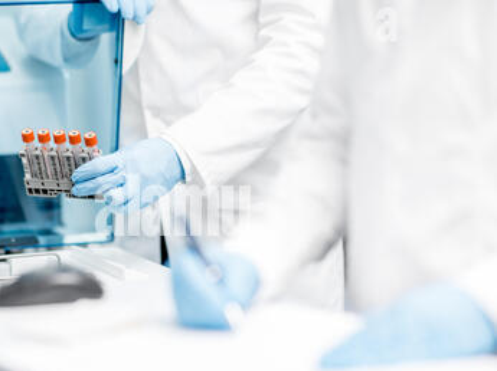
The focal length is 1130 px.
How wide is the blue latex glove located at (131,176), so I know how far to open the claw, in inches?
3.2 in.

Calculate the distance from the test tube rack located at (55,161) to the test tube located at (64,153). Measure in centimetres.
1.5 cm.

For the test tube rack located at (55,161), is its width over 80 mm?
Yep.

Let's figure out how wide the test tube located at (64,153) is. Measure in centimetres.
1.5 cm.

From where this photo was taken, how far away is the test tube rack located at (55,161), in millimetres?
1423 mm.

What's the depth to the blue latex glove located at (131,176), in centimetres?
151.4 cm.

